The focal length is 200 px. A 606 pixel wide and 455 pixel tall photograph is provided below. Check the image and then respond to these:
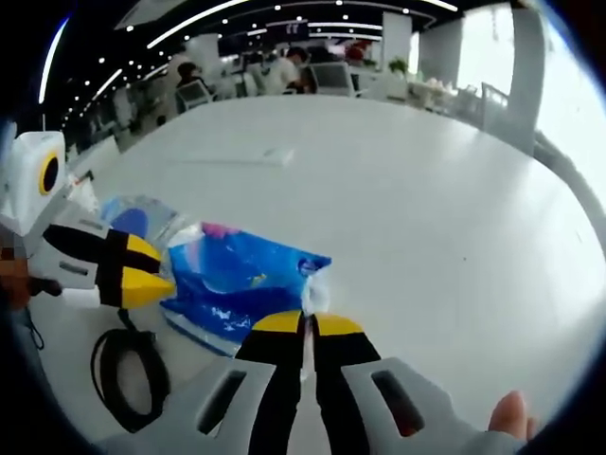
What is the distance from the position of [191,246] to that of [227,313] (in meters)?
0.070

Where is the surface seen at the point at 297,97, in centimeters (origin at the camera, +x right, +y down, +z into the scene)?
(-3.6, -50.8, 69.4)

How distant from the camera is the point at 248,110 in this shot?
0.581 metres

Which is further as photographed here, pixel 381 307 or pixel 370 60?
pixel 370 60

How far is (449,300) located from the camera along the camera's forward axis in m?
0.138

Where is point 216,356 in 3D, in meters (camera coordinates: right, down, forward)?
(-0.070, 0.103, 0.118)

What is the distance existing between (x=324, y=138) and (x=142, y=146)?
0.652 m

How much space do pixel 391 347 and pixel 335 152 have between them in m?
0.295

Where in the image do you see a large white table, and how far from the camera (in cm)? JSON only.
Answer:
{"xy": [407, 190], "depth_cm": 24.8}

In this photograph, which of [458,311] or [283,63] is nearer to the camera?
[458,311]

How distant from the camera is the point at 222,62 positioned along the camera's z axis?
3022mm

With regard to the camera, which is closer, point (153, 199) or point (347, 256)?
point (347, 256)

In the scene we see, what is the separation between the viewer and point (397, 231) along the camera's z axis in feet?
0.649

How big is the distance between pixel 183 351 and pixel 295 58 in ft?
8.343

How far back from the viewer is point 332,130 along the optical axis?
0.400 meters

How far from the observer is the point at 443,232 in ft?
0.634

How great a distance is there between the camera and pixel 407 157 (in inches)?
12.30

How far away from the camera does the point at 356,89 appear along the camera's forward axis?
1743 mm
